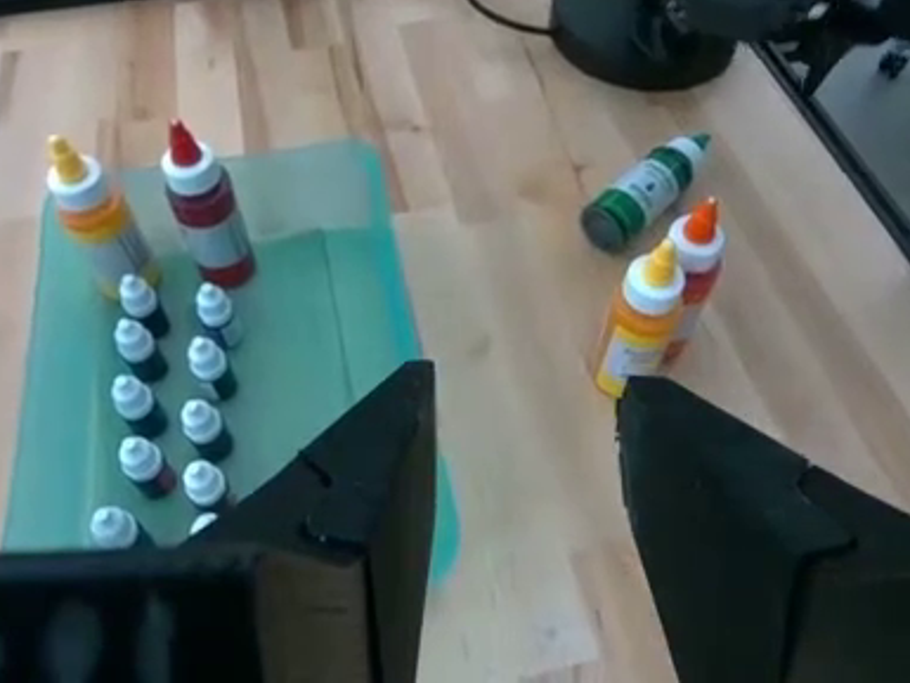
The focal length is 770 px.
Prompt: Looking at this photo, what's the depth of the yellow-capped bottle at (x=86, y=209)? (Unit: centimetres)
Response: 39.4 centimeters

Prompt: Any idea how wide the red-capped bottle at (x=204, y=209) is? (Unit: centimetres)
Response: 3.5 centimeters

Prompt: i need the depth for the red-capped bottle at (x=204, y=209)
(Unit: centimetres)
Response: 41.2 centimeters

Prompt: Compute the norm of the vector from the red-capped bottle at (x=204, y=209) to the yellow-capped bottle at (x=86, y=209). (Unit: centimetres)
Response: 5.8 centimeters

